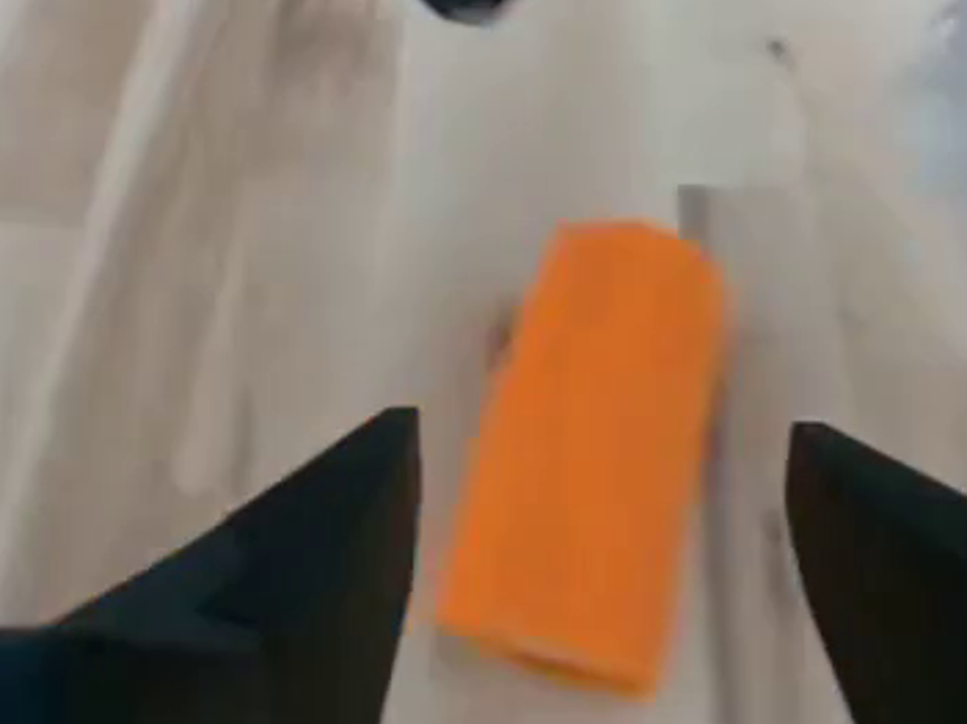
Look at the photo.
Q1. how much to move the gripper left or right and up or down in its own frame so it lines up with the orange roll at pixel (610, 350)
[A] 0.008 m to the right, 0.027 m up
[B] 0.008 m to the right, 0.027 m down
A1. B

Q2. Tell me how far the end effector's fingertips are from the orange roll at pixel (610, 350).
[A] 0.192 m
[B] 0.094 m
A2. B

